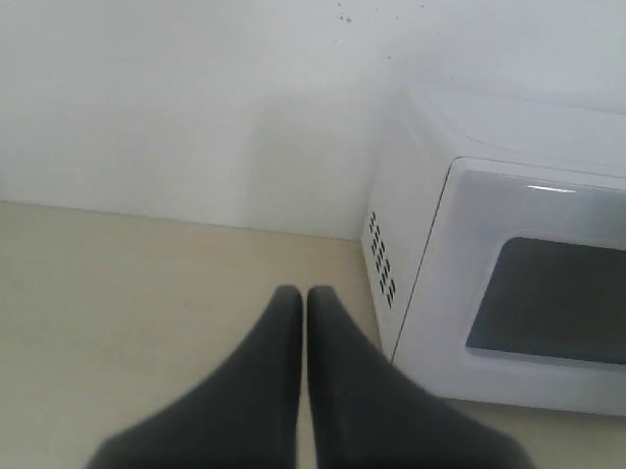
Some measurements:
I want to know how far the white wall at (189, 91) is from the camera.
Approx. 63.3 centimetres.

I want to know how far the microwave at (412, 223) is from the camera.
Approx. 48.9 centimetres.

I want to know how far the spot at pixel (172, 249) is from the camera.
Approx. 66.5 centimetres.

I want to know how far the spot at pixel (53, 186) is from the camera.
Approx. 69.4 centimetres.

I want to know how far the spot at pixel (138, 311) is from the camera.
Approx. 55.0 centimetres.

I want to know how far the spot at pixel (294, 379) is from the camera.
Approx. 7.5 centimetres.

